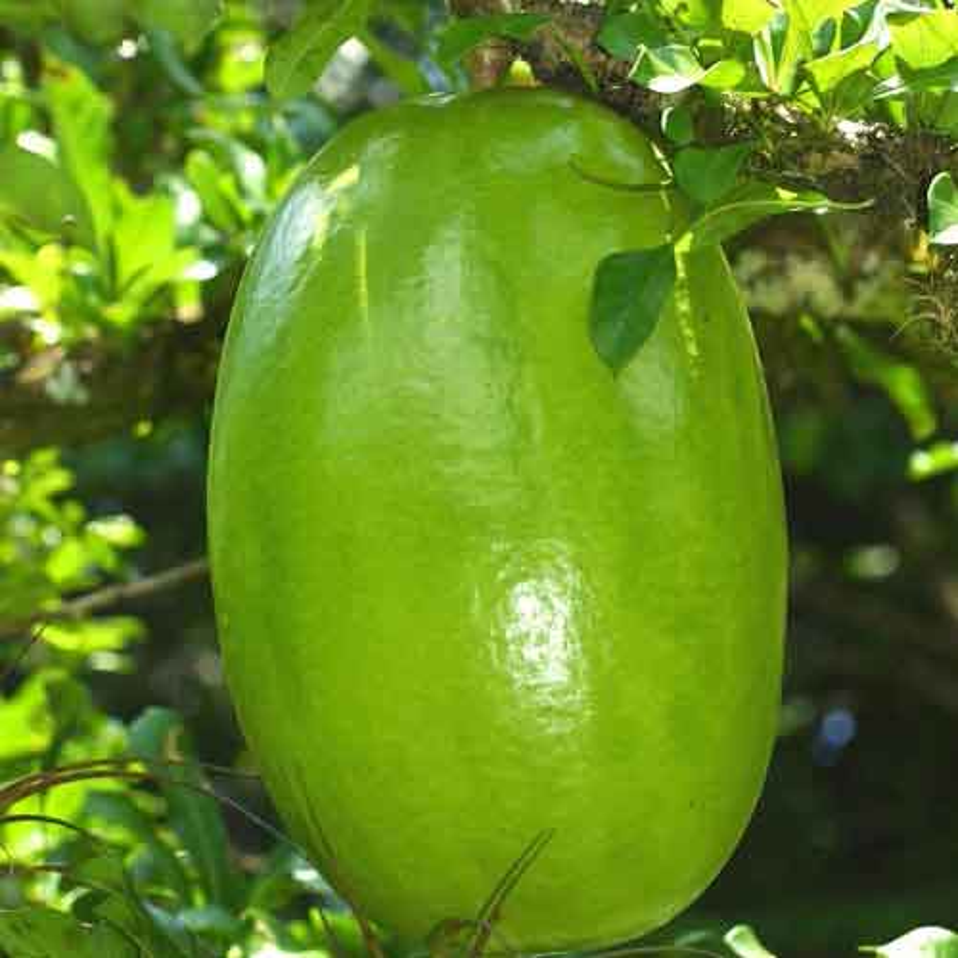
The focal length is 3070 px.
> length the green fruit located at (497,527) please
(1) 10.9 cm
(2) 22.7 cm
(2) 22.7 cm
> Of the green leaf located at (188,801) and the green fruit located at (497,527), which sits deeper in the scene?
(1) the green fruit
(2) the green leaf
(2) the green leaf
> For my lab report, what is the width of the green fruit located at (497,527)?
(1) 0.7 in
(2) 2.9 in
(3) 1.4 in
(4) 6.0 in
(4) 6.0 in
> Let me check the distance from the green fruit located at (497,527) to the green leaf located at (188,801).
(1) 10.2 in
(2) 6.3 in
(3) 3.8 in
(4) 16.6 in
(1) 10.2 in
